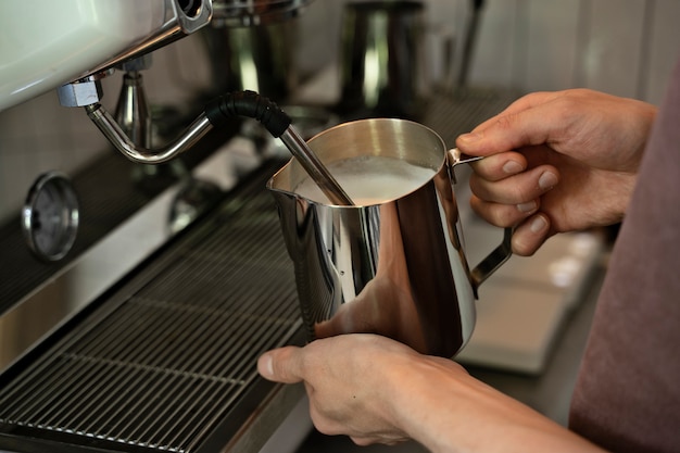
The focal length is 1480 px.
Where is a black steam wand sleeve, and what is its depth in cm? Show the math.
Position in the image: (248, 110)
Edges: (205, 105), (289, 118)
Apparent span = sqrt((289 - 205)**2 + (118 - 105)**2) = 85 px
True span ~ 4.6 cm
Depth = focal length * true span / apparent span = 1480 * 4.6 / 85 = 80.1 cm
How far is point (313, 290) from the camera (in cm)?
84.8
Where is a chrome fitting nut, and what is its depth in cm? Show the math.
Position in the image: (79, 92)
Edges: (59, 96), (101, 90)
Apparent span = sqrt((101 - 59)**2 + (96 - 90)**2) = 42 px
True span ~ 2.3 cm
Depth = focal length * true span / apparent span = 1480 * 2.3 / 42 = 81.0 cm
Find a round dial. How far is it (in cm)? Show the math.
Position in the image: (51, 216)
Edges: (48, 260), (53, 172)
Apparent span = sqrt((53 - 48)**2 + (260 - 172)**2) = 88 px
True span ~ 6.3 cm
Depth = focal length * true span / apparent span = 1480 * 6.3 / 88 = 106.0 cm
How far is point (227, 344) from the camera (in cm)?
97.9
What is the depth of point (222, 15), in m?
1.055
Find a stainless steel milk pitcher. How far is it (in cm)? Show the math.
Position in the image: (385, 244)
Edges: (330, 129), (441, 355)
Apparent span = sqrt((441 - 330)**2 + (355 - 129)**2) = 252 px
True span ~ 14.3 cm
Depth = focal length * true span / apparent span = 1480 * 14.3 / 252 = 84.0 cm
